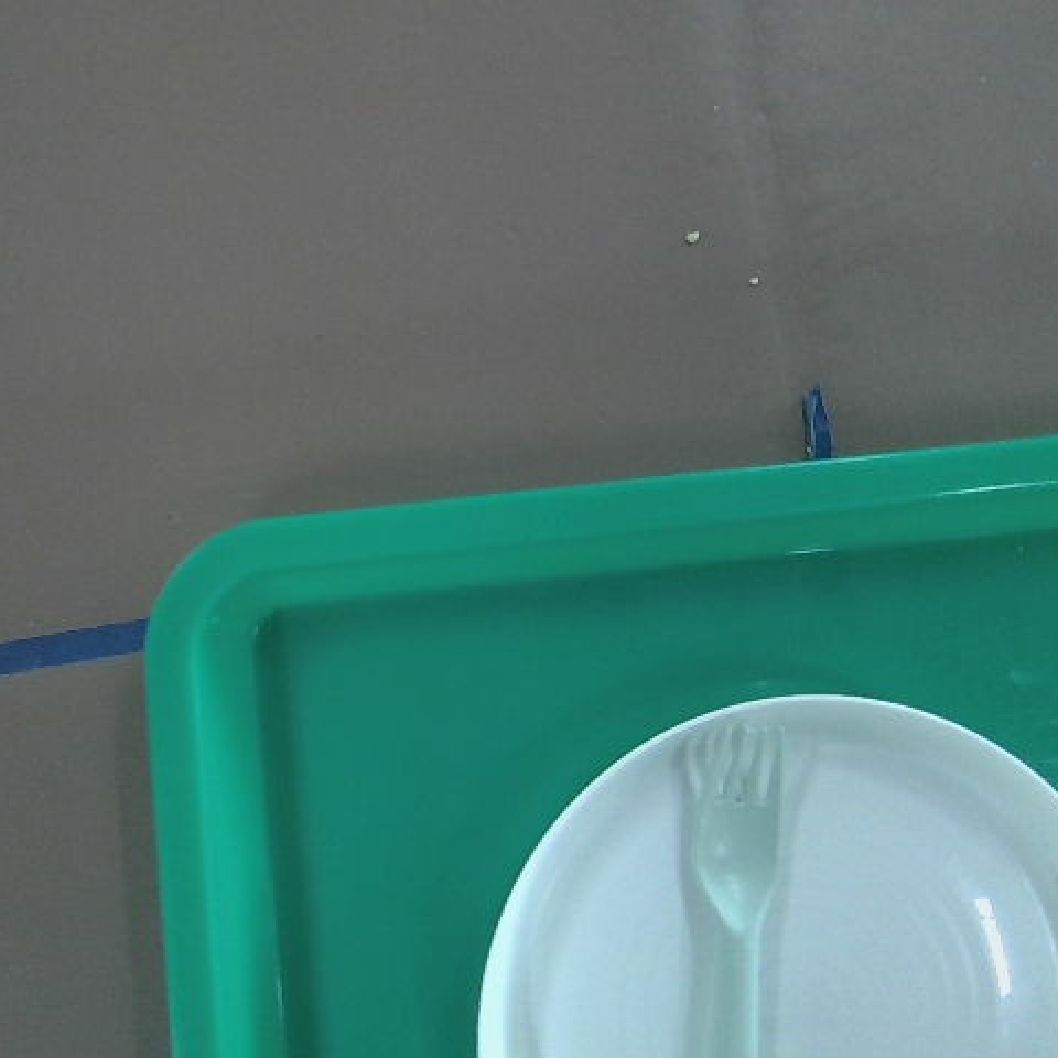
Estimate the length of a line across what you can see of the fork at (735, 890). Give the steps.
True size ≈ 2.2 cm
Edge pixels: (697, 890), (774, 890)
Size in the image = 774 - 697 = 77 px
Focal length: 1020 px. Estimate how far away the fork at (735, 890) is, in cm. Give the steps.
Depth = focal length · true size / size in the image = 1020 · 2.2 / 77 = 29.1 cm
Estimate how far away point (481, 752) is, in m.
0.304
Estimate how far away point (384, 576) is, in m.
0.291
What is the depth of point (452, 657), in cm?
30.6
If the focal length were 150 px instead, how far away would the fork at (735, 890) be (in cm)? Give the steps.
Depth = focal length · true size / size in the image = 150 · 2.2 / 77 = 4.3 cm
